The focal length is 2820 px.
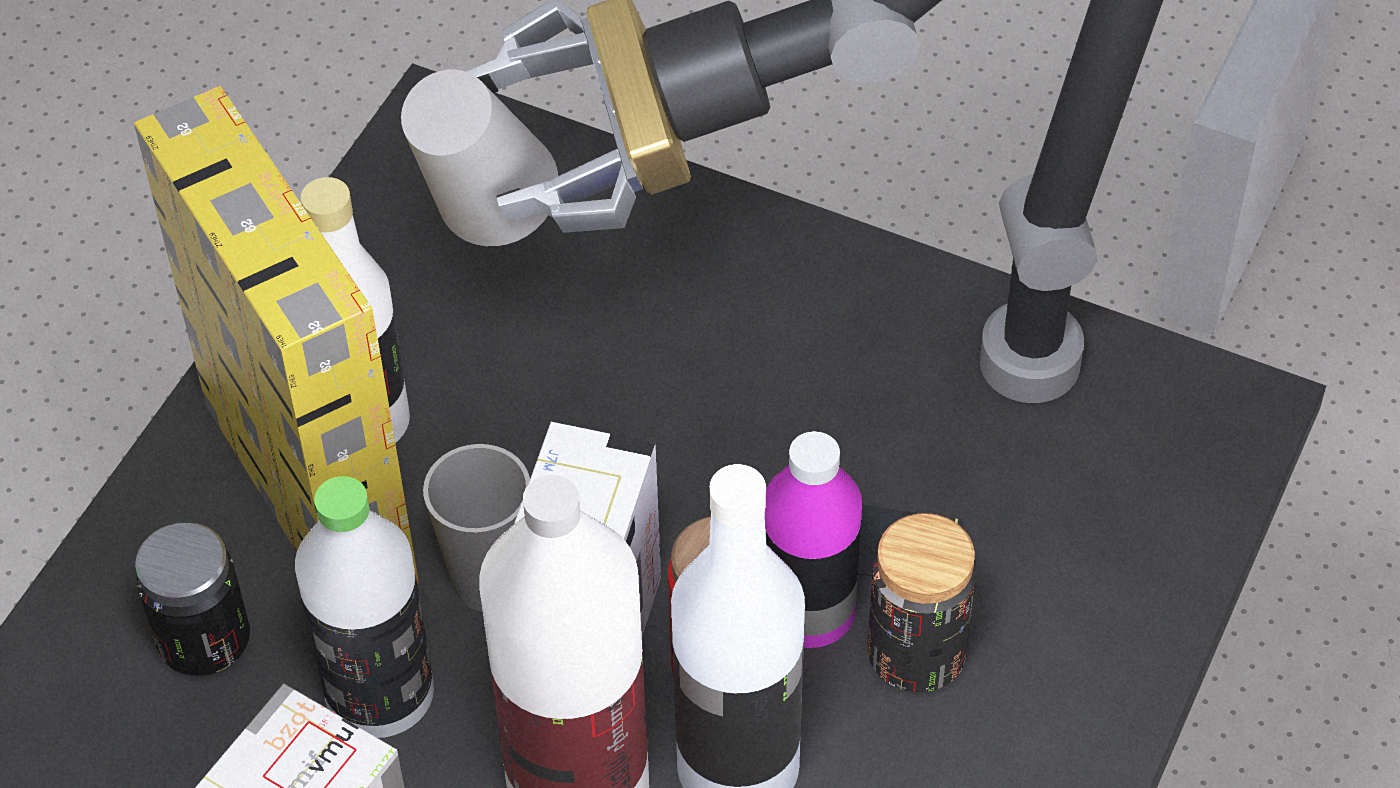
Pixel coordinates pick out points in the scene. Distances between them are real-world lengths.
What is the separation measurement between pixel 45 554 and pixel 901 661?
1.48 m

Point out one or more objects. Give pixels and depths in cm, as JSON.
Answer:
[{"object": "box", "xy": [270, 317], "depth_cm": 159.9}]

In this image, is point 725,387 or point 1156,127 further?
point 1156,127

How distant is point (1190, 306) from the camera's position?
3.11 m

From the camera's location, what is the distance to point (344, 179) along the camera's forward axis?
2041 mm

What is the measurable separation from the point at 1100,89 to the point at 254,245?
50.9 cm

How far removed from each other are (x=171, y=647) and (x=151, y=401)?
1.37 metres

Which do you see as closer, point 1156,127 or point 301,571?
point 301,571

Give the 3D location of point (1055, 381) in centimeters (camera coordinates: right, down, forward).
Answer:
(23.9, -0.8, 189.4)

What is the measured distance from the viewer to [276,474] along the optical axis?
1.78 m

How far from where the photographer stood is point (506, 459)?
5.793 feet

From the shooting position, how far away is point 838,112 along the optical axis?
334.2 centimetres

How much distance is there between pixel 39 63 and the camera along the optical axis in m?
3.40

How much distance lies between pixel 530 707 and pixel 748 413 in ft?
1.25

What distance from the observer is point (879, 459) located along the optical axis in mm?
1888

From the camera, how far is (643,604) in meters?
1.79

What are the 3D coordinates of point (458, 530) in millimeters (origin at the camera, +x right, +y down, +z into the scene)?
(-148, 84, 1729)
